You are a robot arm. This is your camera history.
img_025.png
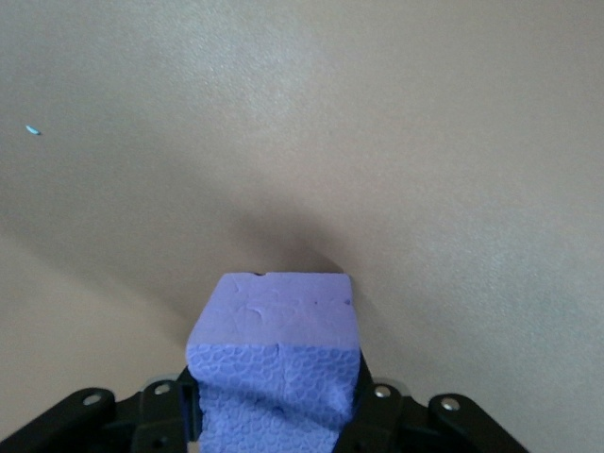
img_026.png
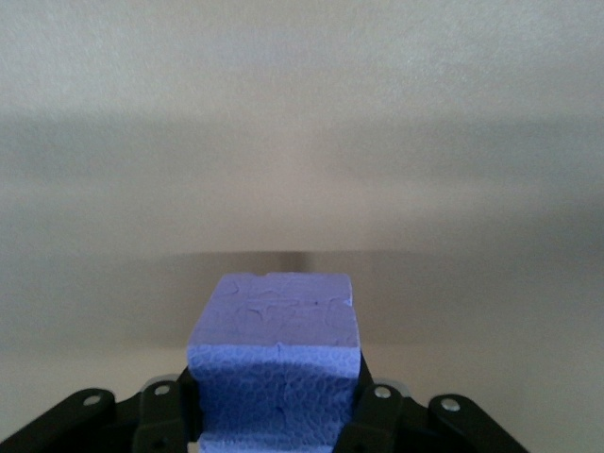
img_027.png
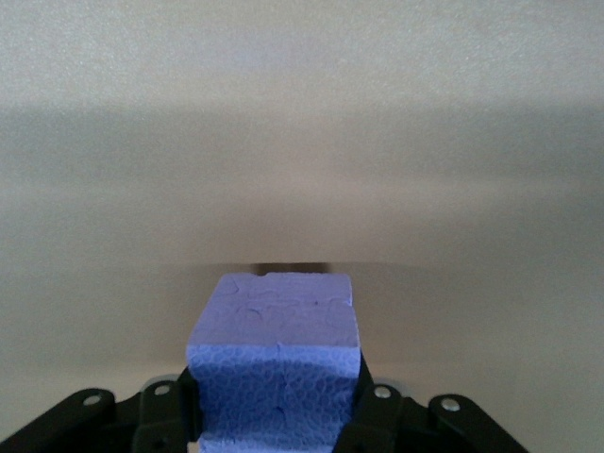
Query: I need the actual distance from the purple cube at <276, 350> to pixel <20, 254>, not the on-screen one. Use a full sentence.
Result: Measured in 3D, the distance from the purple cube at <276, 350> to pixel <20, 254> is 152 mm.
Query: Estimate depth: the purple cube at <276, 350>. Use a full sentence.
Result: The distance from the camera to the purple cube at <276, 350> is 116 mm.
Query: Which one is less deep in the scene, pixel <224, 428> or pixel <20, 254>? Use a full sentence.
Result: Comparing pixel <224, 428> and pixel <20, 254>, the smaller distance from the camera belongs to pixel <224, 428>.
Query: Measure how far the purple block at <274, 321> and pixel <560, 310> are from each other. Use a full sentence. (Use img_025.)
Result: The estimated distance from pixel <560, 310> to the purple block at <274, 321> is 138 mm.
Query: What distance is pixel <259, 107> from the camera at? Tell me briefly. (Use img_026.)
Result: In camera coordinates, pixel <259, 107> has a depth of 186 mm.
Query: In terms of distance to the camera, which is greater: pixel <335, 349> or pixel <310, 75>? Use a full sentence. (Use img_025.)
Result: Checking pixel <335, 349> against pixel <310, 75>, the farther from the camera turns out to be pixel <310, 75>.
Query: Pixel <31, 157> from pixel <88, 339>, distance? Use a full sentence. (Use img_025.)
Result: The vector from pixel <31, 157> to pixel <88, 339> has a length of 96 mm.
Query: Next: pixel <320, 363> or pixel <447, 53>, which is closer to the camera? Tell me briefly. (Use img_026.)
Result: Depth-wise, of pixel <320, 363> and pixel <447, 53>, the nearer is pixel <320, 363>.
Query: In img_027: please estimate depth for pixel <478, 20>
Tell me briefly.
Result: From the lens, pixel <478, 20> is about 145 mm away.
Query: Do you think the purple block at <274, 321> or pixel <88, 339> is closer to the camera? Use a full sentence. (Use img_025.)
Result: Measured from the camera, the closer of the purple block at <274, 321> and pixel <88, 339> is the purple block at <274, 321>.
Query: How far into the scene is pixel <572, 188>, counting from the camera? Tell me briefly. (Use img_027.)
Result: Measured from the camera, pixel <572, 188> is 170 mm away.
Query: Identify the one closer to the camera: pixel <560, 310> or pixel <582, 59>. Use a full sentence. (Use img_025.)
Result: Of pixel <560, 310> and pixel <582, 59>, nearest the camera position is pixel <582, 59>.
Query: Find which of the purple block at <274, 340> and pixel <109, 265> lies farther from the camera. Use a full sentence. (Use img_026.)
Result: As for the purple block at <274, 340> and pixel <109, 265>, the farther away is pixel <109, 265>.
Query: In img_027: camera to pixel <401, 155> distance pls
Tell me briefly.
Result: The range from the camera to pixel <401, 155> is 165 mm.
